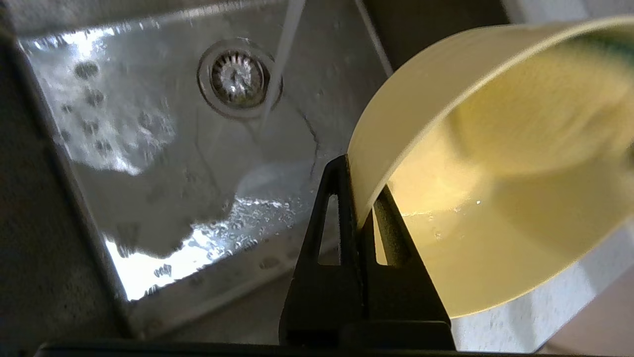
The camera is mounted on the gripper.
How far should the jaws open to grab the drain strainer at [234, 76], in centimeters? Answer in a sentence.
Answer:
The span of the drain strainer at [234, 76] from edge to edge is 9.9 centimeters.
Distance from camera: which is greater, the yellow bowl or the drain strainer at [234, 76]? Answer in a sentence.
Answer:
Seen from the camera, of the yellow bowl and the drain strainer at [234, 76] the further one is the drain strainer.
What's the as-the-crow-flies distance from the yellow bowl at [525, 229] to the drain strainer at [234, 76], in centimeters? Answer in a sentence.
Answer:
As the crow flies, the yellow bowl at [525, 229] to the drain strainer at [234, 76] is 41.8 centimeters.
